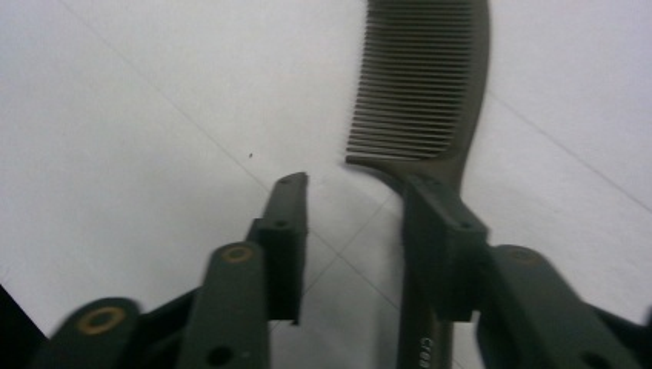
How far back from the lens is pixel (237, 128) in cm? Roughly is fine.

About 15 cm from the camera.

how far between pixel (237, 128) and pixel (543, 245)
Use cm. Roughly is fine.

roughly 13 cm

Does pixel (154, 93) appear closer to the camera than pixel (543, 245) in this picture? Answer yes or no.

No

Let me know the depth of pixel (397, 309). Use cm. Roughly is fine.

The depth is 13 cm.

